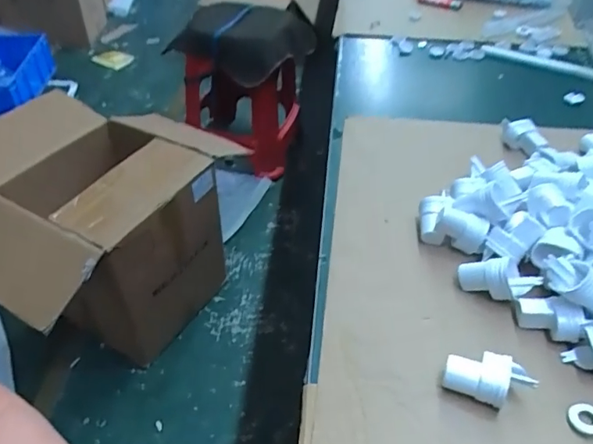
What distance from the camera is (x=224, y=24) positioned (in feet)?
5.54

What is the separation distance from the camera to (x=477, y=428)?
0.37 metres

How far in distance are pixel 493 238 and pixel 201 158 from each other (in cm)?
80.7

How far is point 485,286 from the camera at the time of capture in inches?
17.67

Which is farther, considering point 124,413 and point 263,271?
point 263,271

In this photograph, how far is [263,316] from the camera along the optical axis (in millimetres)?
1314

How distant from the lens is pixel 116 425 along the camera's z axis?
3.678ft

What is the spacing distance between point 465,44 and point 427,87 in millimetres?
85

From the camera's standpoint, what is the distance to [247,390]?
3.829 feet

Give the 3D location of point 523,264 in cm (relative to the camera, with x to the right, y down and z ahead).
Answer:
(20.4, 3.9, 46.6)

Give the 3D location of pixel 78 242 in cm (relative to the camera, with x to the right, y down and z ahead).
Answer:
(-41.9, 3.9, 95.1)

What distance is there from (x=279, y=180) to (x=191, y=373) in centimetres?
73.1

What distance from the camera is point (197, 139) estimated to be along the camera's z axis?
3.919 ft

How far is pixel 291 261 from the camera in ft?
4.74

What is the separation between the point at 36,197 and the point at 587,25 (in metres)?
1.23

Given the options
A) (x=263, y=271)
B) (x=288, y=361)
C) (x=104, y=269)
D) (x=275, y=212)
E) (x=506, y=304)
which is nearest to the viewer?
(x=506, y=304)

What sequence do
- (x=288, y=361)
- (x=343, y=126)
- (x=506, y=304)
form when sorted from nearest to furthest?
(x=506, y=304), (x=343, y=126), (x=288, y=361)

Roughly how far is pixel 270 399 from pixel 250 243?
0.52m

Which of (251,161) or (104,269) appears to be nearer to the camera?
(104,269)

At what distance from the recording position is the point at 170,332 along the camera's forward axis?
1213 mm

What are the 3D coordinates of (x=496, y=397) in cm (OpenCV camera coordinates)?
(14.1, 12.4, 36.5)

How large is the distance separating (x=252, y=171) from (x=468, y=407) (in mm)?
1407

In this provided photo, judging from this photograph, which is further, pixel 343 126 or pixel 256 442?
pixel 256 442
